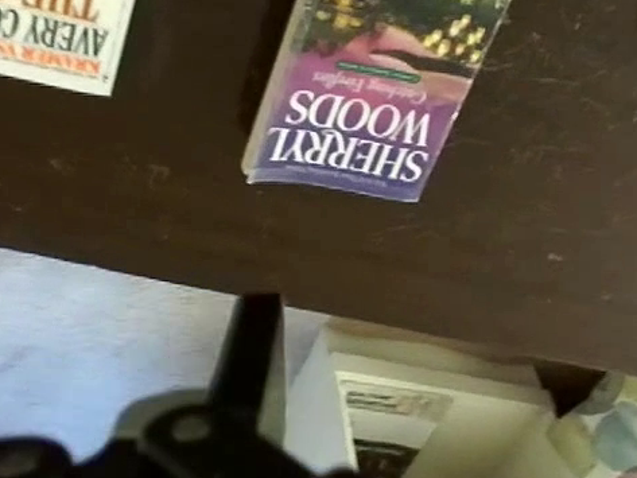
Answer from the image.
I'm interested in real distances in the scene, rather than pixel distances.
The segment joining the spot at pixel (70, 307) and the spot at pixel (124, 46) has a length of 114.8cm.
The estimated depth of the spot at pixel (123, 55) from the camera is 50.9cm.
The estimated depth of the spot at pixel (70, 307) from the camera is 159.7cm.
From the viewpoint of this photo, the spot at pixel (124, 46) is 50.6cm away.
